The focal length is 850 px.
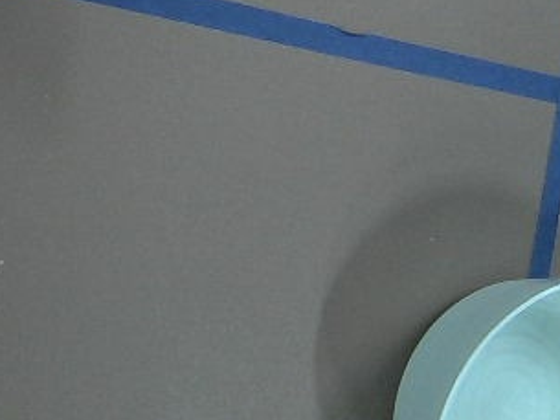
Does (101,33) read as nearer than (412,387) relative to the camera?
Yes

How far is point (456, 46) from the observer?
0.988ft

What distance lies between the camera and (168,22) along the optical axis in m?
0.262

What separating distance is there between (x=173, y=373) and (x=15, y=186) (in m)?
0.079

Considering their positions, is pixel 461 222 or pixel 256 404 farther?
pixel 461 222

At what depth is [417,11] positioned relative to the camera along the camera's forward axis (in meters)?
0.293

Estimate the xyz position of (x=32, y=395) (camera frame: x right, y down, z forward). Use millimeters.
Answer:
(-76, 56, 264)

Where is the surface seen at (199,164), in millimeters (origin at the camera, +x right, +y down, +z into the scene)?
(-26, -15, 273)

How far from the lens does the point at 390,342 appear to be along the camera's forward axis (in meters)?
0.308

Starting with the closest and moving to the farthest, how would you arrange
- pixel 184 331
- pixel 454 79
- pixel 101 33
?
pixel 101 33
pixel 184 331
pixel 454 79

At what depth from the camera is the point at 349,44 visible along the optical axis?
0.285 metres

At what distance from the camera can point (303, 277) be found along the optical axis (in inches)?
11.51

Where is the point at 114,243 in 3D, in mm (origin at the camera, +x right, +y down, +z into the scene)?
(-52, 10, 266)

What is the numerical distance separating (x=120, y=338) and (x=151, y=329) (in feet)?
0.033

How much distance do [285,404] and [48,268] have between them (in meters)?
0.094

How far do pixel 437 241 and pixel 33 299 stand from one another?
5.56 inches

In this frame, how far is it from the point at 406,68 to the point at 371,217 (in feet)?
0.174

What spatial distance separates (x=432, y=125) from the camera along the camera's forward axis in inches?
11.90

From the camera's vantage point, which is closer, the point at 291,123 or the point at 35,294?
the point at 35,294

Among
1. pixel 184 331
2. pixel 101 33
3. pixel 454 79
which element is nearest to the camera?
pixel 101 33

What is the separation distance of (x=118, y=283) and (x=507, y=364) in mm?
149

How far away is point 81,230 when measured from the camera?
0.859 feet

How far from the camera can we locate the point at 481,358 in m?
0.319
